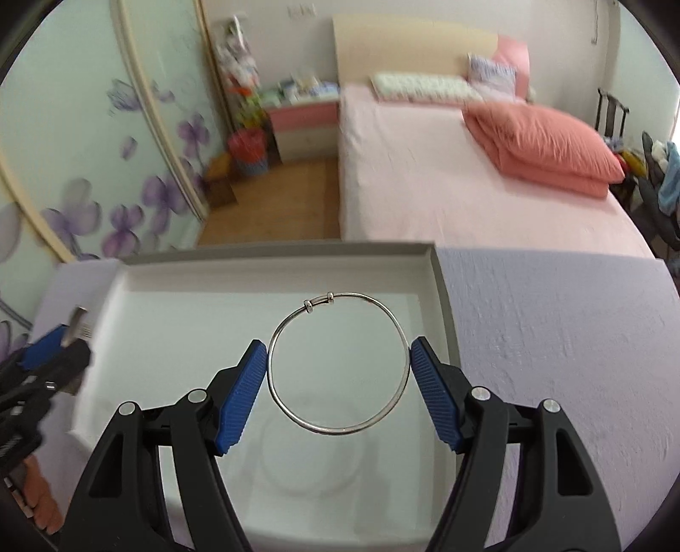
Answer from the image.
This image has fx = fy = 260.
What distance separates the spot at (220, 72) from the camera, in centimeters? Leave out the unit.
128.3

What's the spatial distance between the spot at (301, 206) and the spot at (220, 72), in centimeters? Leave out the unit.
122.1

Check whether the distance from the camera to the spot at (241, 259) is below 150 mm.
No.

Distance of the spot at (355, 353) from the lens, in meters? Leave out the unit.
0.176

